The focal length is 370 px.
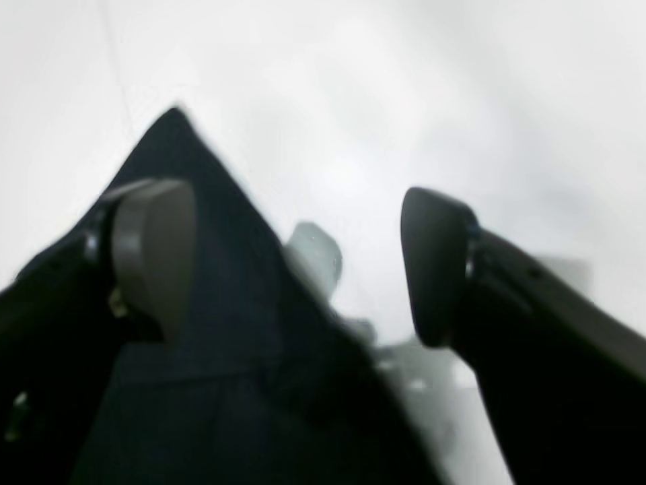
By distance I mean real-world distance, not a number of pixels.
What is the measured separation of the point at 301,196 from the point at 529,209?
4.01 inches

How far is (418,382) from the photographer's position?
173 millimetres

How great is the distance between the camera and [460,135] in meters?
0.169

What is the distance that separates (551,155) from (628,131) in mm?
27

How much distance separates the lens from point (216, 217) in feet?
0.670

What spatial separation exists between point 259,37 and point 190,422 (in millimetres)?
220

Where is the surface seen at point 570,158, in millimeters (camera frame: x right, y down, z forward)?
(100, -34, 158)

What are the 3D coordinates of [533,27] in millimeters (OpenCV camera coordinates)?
(89, -91, 163)

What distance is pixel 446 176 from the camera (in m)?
0.171

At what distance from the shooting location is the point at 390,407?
0.177 meters

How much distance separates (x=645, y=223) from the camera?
150mm

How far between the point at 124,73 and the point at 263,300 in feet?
0.557

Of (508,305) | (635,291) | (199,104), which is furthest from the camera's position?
(199,104)

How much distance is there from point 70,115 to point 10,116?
6.2 cm

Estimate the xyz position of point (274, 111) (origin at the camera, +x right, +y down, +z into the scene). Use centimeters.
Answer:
(-2.6, -7.0, 19.6)

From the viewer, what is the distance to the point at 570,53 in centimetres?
15.9

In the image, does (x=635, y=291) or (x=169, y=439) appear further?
(x=169, y=439)

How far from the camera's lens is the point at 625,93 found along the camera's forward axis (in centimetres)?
15.3

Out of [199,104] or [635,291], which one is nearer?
[635,291]

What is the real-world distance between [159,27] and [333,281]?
18.7 centimetres

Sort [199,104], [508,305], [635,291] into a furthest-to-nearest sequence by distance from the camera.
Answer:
[199,104] > [635,291] > [508,305]

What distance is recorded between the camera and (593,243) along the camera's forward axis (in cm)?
15.5

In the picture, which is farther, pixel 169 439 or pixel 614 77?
pixel 169 439
